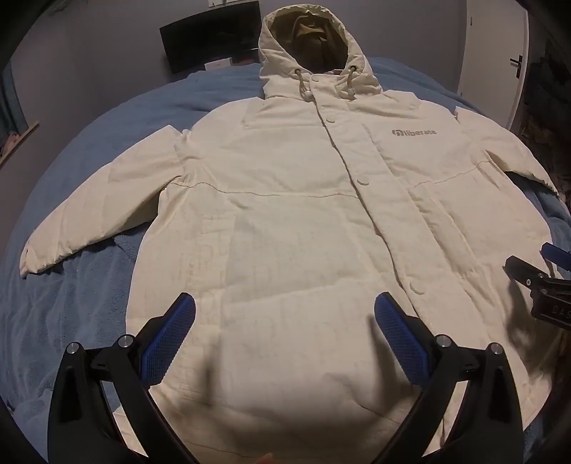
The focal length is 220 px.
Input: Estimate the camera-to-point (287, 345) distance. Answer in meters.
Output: 0.125
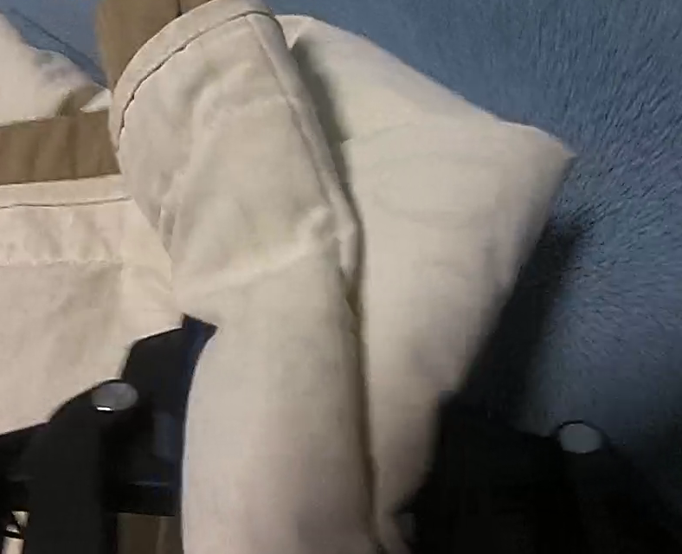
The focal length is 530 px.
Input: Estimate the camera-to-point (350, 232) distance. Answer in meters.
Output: 0.096
